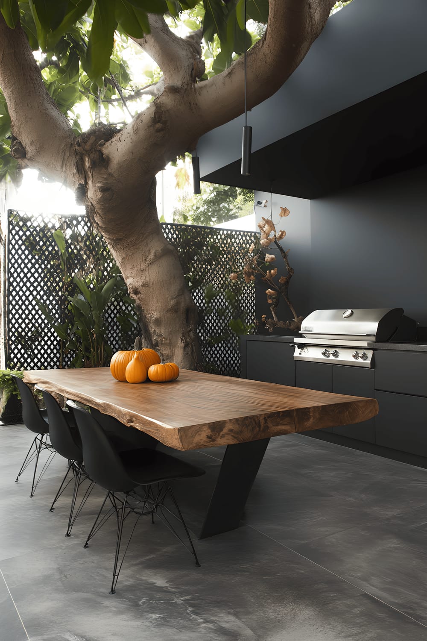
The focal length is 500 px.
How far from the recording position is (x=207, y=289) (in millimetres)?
6180

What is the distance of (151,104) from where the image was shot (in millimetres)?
3869

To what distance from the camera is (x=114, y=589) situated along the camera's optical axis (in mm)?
1910

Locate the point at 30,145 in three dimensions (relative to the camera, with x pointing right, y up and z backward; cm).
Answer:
(-158, 151, -436)

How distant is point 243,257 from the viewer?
6730mm

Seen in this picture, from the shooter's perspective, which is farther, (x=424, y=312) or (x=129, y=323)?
(x=129, y=323)

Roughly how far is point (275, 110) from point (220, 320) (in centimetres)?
304

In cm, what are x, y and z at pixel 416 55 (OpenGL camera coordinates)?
(111, 145, -276)

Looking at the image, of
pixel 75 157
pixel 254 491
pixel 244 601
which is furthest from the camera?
pixel 75 157

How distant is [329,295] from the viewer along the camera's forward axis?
18.4 ft

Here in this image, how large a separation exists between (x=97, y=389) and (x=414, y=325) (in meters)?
2.71

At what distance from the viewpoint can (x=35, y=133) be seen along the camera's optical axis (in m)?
4.28

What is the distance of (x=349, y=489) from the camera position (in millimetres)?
3090

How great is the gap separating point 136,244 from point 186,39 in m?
1.81

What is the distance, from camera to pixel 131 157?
404 cm

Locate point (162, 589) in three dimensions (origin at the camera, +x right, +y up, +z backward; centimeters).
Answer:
(-20, -102, -192)

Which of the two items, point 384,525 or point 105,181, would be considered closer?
point 384,525

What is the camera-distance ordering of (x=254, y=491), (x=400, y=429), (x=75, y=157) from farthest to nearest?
(x=75, y=157)
(x=400, y=429)
(x=254, y=491)

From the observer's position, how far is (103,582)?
198 cm

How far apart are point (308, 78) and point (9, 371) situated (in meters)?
3.88

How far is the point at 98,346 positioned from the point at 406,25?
13.3 ft

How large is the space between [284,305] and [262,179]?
6.32 ft

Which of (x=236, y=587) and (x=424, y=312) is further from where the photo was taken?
(x=424, y=312)
